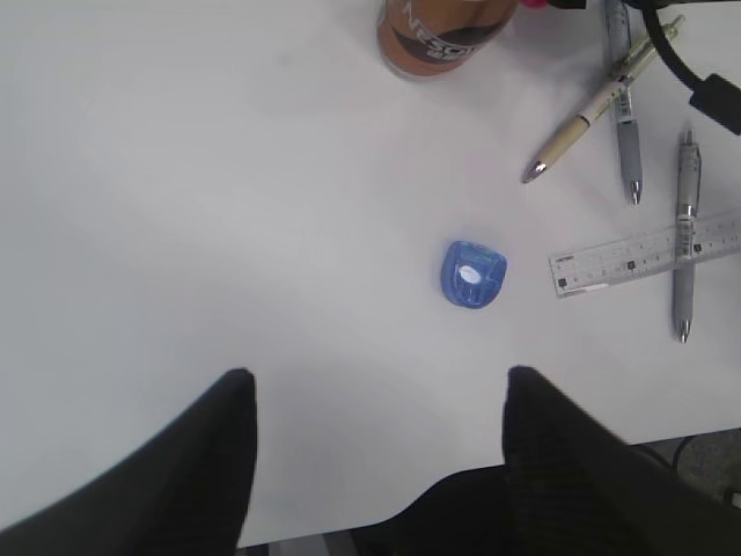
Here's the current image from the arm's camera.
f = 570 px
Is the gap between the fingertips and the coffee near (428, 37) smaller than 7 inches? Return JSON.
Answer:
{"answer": false}
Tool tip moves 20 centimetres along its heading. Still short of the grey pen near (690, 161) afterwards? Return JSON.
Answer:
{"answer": true}
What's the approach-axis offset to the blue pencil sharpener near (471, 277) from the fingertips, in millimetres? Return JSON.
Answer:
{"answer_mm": 223}
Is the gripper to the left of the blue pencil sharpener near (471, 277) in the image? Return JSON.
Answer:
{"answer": true}
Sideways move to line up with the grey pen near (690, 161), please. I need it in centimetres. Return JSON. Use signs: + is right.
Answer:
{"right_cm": 21.7}
